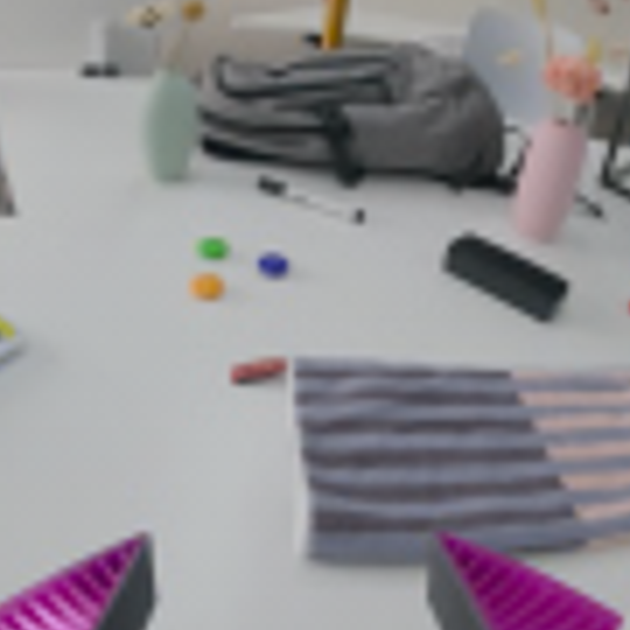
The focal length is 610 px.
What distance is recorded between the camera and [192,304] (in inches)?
20.91

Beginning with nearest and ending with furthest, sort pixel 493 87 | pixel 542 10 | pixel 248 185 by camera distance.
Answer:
1. pixel 542 10
2. pixel 248 185
3. pixel 493 87

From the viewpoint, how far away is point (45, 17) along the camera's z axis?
139.6cm

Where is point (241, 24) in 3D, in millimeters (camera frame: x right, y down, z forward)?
(-261, -1058, 2048)

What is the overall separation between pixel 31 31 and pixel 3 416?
1432 millimetres

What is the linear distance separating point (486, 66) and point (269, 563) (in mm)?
1666

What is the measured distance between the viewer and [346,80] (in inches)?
31.33

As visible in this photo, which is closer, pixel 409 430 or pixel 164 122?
pixel 409 430

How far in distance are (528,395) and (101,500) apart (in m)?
0.325

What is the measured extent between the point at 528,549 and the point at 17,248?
53.5 cm

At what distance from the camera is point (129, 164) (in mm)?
787

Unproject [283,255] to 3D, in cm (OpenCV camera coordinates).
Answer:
(-3.2, -6.1, 62.6)

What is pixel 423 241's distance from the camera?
0.695m

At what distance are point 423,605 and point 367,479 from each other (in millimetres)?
90

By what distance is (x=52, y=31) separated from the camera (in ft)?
4.674

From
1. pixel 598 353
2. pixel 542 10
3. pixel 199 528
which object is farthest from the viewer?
pixel 542 10

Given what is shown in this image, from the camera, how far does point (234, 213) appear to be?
69.4cm

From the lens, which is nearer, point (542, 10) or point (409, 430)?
point (409, 430)

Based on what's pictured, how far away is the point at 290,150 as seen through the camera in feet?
2.589

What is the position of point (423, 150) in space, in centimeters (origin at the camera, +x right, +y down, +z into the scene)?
(14.8, -22.3, 80.5)

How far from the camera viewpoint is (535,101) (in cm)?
172.4

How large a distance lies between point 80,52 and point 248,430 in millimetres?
1456

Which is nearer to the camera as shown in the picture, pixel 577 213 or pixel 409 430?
pixel 409 430
